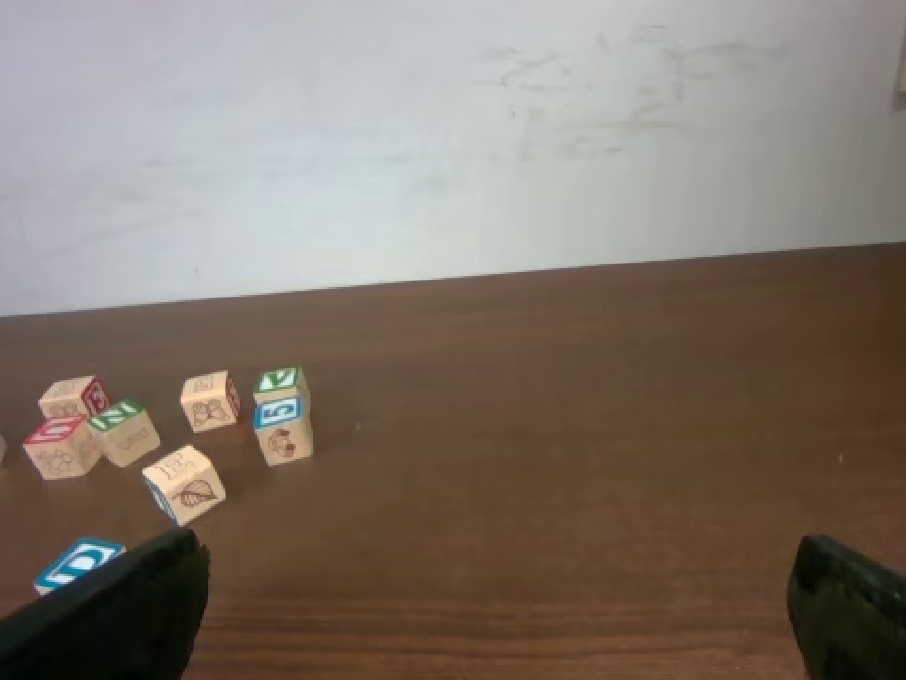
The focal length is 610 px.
Question: Which border of the image, left or right, is nearer to the pale block located at <184, 478>?
Answer: Left.

Question: Which sideways direction, left or right, would not bring the gripper nearer to the red-faced cube located at <61, 446> as the camera sees it?
Answer: Right.

